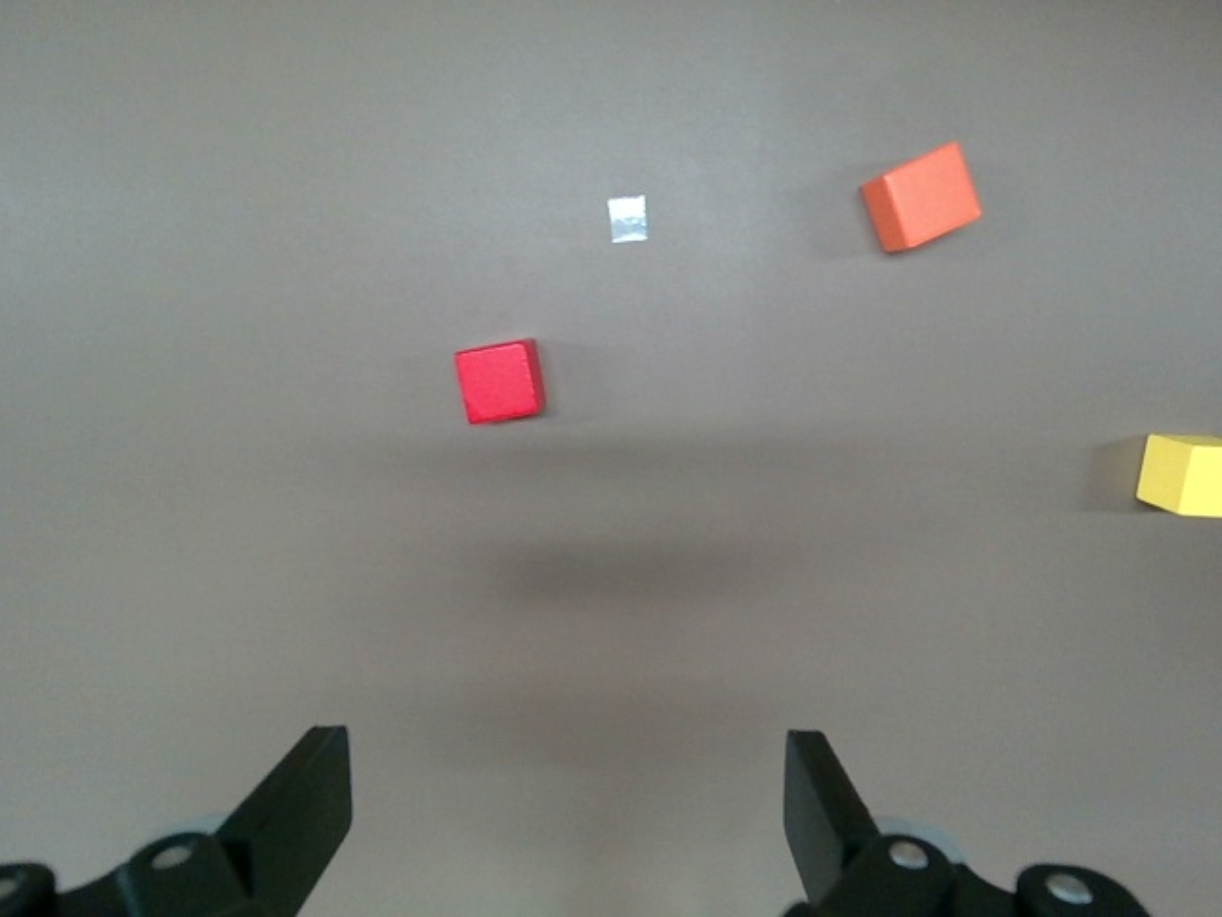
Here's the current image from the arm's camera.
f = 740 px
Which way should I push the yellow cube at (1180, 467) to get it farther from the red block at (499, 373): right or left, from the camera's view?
right
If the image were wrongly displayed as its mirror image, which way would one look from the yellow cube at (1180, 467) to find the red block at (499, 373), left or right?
right
